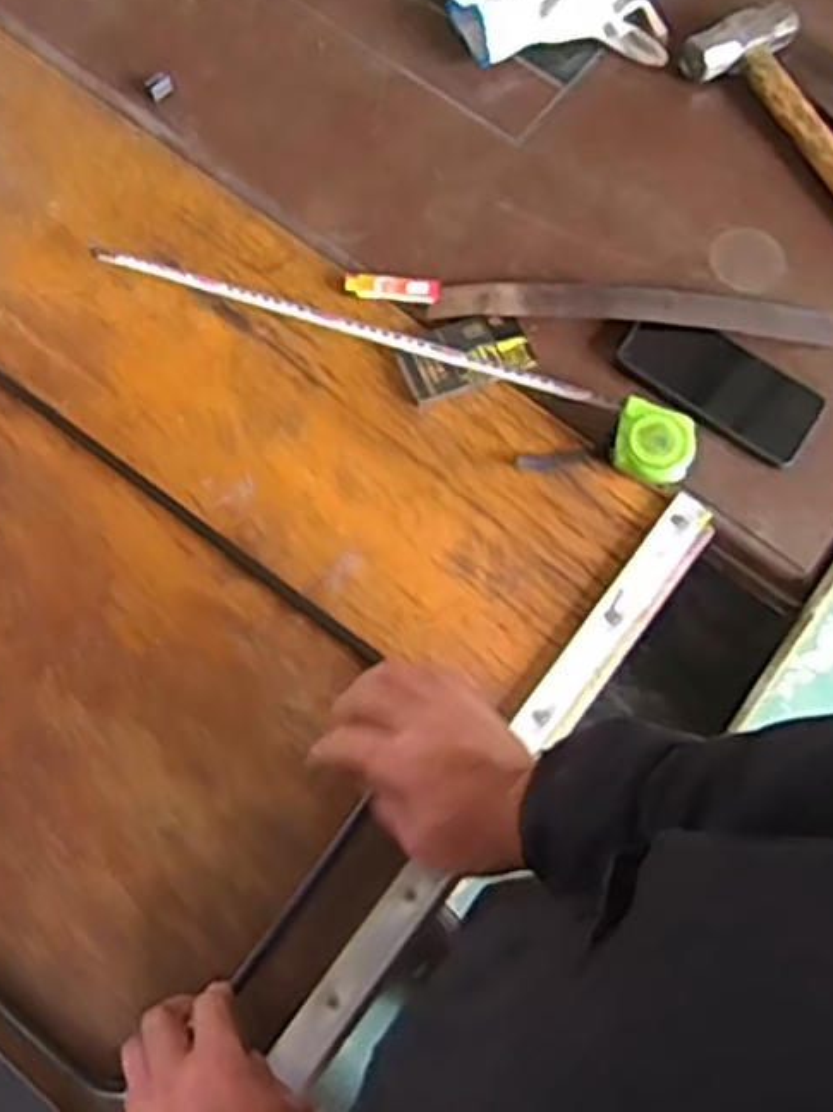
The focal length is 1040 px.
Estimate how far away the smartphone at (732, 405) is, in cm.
82.6
